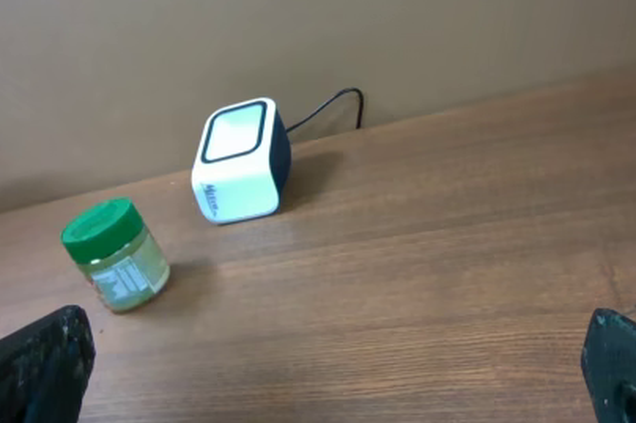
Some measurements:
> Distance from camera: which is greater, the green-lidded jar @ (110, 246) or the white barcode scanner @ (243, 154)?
The white barcode scanner, by depth.
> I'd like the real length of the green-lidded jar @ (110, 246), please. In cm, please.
I'd say 9.6 centimetres.
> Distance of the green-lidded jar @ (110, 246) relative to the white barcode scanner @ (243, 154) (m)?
About 0.152 metres apart.
